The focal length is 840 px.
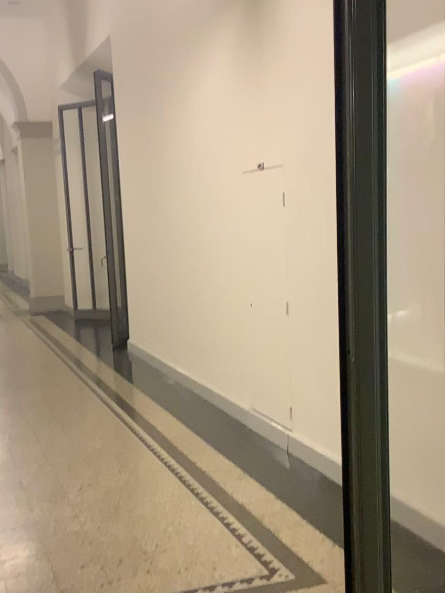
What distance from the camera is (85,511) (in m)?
4.22

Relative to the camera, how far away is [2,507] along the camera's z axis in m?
4.31

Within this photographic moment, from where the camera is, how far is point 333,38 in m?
2.04

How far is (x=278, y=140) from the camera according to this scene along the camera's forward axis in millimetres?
4900

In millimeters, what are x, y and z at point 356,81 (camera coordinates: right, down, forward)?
(316, -501, 1983)

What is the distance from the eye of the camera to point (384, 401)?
211 centimetres

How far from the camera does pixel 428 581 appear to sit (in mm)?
2933

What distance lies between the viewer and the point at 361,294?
80.2 inches

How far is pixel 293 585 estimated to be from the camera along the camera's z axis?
3271 millimetres

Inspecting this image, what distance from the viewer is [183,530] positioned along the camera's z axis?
391 centimetres
